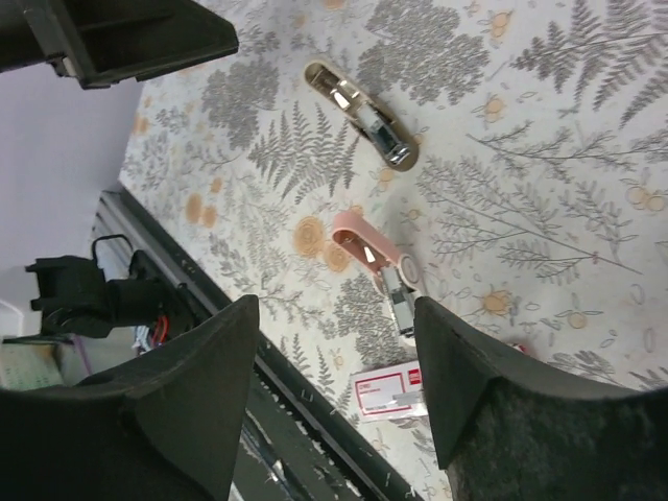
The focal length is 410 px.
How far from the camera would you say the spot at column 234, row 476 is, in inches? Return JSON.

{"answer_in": 16.9}

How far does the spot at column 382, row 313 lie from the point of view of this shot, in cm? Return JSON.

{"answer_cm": 32.7}

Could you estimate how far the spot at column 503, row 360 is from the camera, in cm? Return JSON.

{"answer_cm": 8.6}

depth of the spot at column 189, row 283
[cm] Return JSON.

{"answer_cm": 53.0}

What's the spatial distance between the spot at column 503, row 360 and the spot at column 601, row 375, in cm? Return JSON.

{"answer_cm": 18.8}

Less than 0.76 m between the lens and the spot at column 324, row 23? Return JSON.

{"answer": true}

